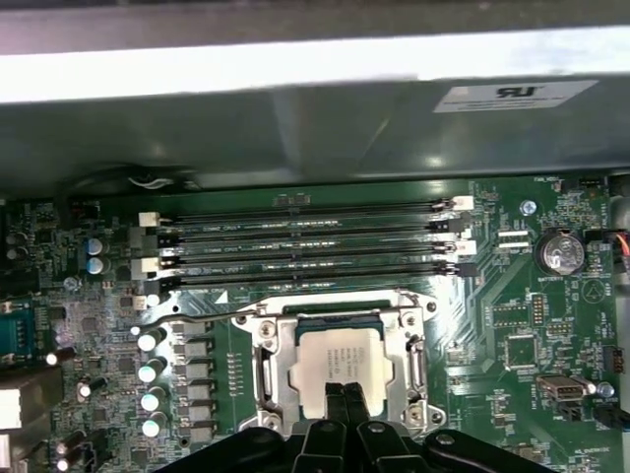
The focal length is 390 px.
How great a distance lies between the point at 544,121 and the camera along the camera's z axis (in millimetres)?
110

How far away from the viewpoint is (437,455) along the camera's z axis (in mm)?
100

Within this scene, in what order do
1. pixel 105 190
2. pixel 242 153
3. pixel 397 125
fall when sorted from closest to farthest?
1. pixel 397 125
2. pixel 242 153
3. pixel 105 190

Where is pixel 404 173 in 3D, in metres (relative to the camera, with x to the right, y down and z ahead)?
(0.043, -0.033, 0.188)

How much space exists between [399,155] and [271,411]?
0.435ft

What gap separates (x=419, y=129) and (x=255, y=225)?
101 mm

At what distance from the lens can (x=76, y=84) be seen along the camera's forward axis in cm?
4.3

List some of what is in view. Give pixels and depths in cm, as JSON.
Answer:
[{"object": "cpu cover", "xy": [278, 359], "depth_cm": 18.5}, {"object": "motherboard", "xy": [511, 297], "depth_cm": 19.6}]

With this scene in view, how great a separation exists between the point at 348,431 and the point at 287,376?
0.255 feet

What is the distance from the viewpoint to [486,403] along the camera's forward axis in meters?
0.196

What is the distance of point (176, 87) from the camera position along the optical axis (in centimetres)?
4.4

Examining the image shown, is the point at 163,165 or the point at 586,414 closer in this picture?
the point at 163,165

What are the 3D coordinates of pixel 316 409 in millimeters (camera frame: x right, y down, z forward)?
(1, 78, 182)

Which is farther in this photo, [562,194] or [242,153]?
[562,194]

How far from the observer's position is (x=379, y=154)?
146 mm

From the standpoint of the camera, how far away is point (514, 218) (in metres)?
0.196

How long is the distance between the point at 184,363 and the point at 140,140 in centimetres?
11.5

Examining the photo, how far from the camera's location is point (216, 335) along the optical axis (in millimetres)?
192
